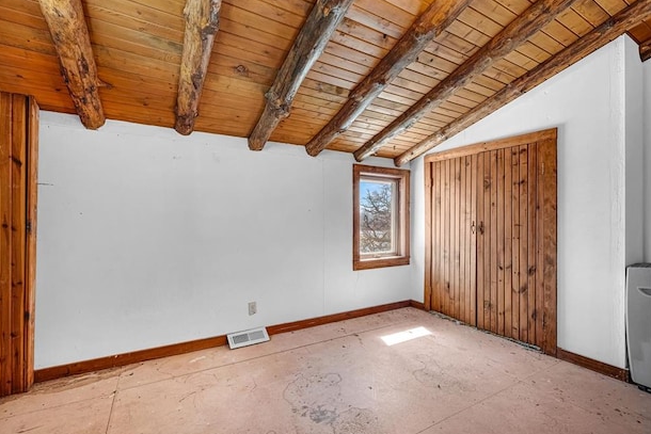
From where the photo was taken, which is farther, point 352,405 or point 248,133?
point 248,133

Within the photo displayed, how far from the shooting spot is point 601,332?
8.03ft

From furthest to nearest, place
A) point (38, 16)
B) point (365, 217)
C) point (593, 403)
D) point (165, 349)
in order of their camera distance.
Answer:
point (365, 217) → point (165, 349) → point (593, 403) → point (38, 16)

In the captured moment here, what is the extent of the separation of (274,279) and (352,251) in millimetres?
1068

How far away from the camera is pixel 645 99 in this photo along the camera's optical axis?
99.4 inches

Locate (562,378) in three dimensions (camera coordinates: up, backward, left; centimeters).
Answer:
(-126, -235, -186)

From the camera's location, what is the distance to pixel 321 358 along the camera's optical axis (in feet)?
8.69

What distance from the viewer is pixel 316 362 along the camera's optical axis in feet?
8.50

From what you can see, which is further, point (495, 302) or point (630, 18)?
point (495, 302)

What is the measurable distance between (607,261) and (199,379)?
339 cm

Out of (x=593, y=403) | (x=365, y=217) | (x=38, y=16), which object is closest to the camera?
(x=38, y=16)

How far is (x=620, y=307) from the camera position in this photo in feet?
7.72

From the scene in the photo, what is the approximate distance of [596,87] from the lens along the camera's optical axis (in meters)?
2.49

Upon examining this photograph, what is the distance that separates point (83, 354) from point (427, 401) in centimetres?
267

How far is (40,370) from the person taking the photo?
87.7 inches

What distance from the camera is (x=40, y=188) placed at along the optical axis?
2258 millimetres

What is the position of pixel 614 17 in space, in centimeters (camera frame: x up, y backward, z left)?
(147, -221, -213)

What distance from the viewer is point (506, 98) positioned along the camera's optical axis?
289cm

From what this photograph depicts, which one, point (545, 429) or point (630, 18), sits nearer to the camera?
point (545, 429)

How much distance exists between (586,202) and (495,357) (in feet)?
5.10

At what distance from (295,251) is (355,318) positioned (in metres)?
1.21

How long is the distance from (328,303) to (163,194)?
2133 mm

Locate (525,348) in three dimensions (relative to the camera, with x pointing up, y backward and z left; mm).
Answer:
(-1261, -2870, -1920)
